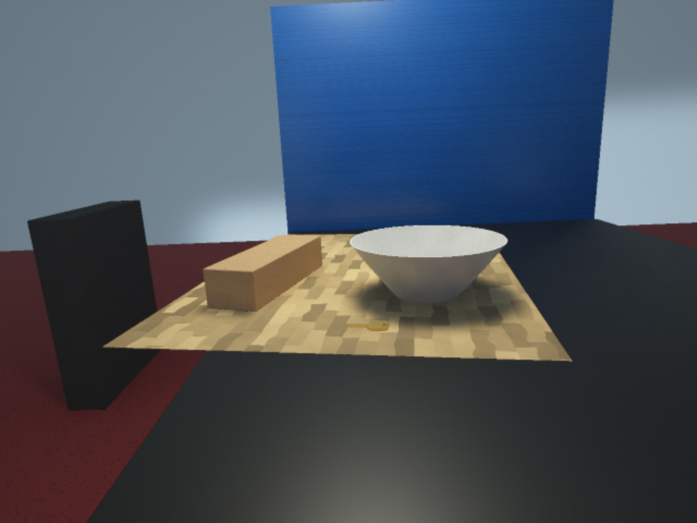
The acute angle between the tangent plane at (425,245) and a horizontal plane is 52°.
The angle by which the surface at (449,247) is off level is 52°.
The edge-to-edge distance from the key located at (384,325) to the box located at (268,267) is 11.9 cm.
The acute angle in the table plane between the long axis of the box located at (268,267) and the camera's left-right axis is 71°.
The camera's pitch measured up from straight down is 76°.
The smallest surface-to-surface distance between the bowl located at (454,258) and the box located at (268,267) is 9.1 cm.
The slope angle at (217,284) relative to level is 90°.
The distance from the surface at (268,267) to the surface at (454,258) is 22.6 cm.
